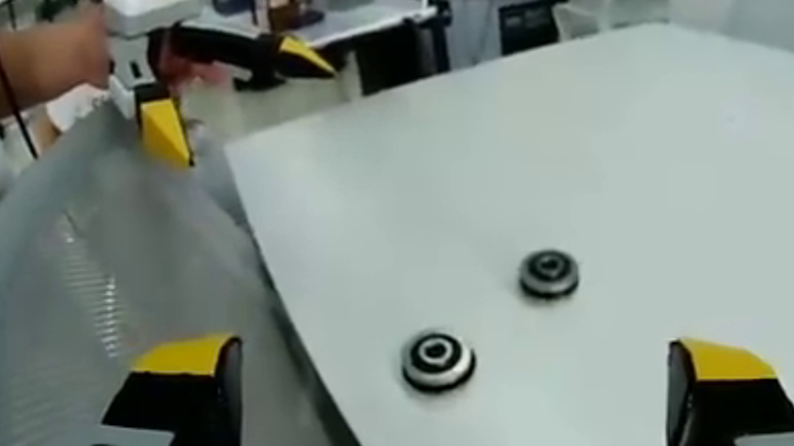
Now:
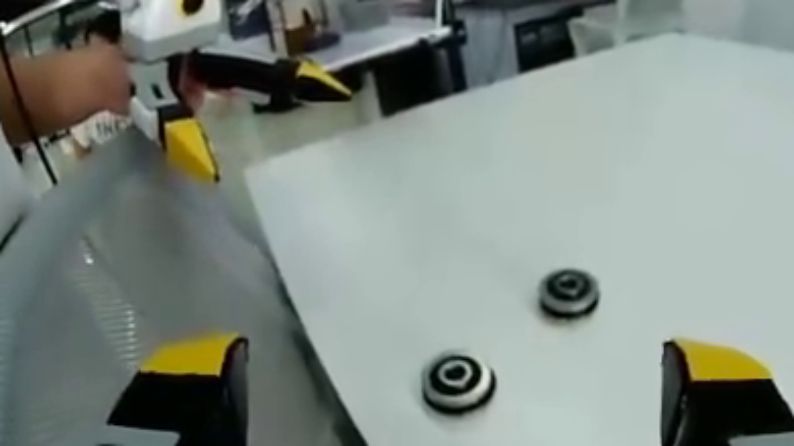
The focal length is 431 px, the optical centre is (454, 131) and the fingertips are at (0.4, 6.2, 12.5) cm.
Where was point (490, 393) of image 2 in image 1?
[469, 372]
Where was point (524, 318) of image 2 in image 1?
[504, 298]
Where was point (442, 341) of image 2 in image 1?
[423, 318]
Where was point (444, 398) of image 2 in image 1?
[424, 376]
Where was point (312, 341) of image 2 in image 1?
[293, 320]
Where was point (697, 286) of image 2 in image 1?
[679, 273]
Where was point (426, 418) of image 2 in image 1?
[406, 396]
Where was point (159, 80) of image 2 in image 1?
[139, 57]
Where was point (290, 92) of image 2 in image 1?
[272, 68]
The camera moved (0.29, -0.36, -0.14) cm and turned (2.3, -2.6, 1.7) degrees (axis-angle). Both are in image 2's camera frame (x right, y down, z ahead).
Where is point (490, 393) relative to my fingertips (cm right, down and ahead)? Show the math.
Match in image 1: (469, 372)
Lens distortion: too large to triangulate
Estimated depth ≈ 21.9 cm
Right of the camera ≈ 2.1 cm
Down from the camera ≈ 15.3 cm
From the fingertips = (right, down, depth) − fingertips = (2.1, 15.3, 21.9) − (0.4, 6.2, 12.5) = (1.7, 9.1, 9.4) cm
Would the fingertips close on that exact spot? no
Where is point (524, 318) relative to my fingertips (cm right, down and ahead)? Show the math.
Match in image 1: (504, 298)
Lens distortion: small
Corrected for the turn = (504, 298) rotated by (-2.3, 2.6, -1.7) degrees = (530, 318)
Shift in x = 530 − 524 = 6 px, too small to triangulate
Estimated depth ≈ 28.3 cm
Right of the camera ≈ 4.9 cm
Down from the camera ≈ 13.3 cm
From the fingertips = (right, down, depth) − fingertips = (4.9, 13.3, 28.3) − (0.4, 6.2, 12.5) = (4.5, 7.1, 15.8) cm
Would the fingertips close on that exact spot? no
